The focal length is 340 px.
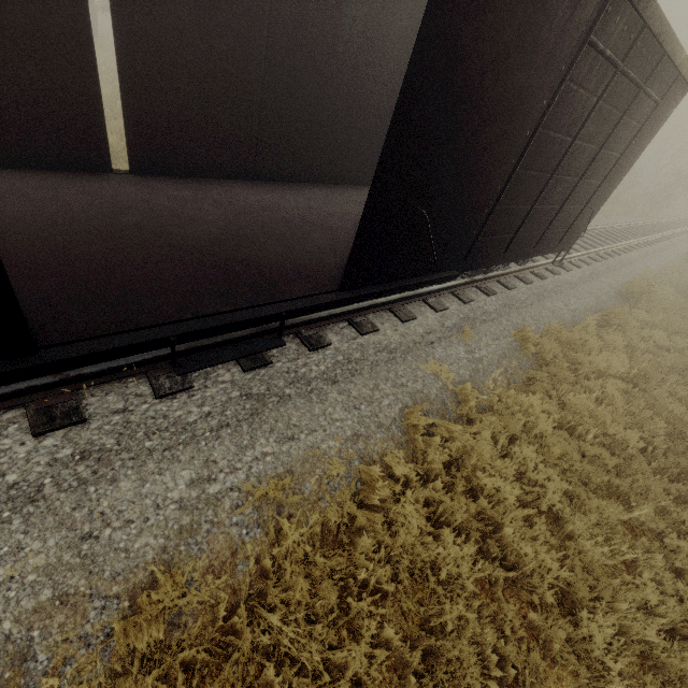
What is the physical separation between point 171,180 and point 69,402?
137 inches

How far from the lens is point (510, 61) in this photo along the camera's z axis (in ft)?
10.9

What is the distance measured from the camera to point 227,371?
4.37 metres

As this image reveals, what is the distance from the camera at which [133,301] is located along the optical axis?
303 centimetres

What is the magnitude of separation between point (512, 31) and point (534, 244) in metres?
4.75

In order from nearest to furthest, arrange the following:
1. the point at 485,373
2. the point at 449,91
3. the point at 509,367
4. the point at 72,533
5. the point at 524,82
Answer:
1. the point at 72,533
2. the point at 449,91
3. the point at 524,82
4. the point at 485,373
5. the point at 509,367

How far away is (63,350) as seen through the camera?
2465 mm

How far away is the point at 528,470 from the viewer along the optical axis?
193 inches

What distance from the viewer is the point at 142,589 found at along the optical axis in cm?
281

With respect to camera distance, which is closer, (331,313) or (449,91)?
(449,91)

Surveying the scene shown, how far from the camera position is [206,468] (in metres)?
3.54

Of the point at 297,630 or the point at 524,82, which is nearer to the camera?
the point at 297,630

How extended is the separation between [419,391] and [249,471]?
9.17 feet

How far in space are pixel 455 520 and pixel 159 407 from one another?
3.75 m

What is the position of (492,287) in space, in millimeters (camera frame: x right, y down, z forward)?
(3760, -1425, 8688)

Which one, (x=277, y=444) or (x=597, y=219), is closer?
(x=277, y=444)

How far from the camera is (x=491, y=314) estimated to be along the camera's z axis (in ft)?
25.4

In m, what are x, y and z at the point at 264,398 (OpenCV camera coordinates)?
(-0.99, 0.68, 4.31)

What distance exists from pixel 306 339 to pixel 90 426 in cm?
277

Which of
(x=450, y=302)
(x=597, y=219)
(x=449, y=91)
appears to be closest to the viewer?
(x=449, y=91)

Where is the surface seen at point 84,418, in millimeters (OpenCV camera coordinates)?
(-2549, 733, 3377)

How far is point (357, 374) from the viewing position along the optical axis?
17.0 ft
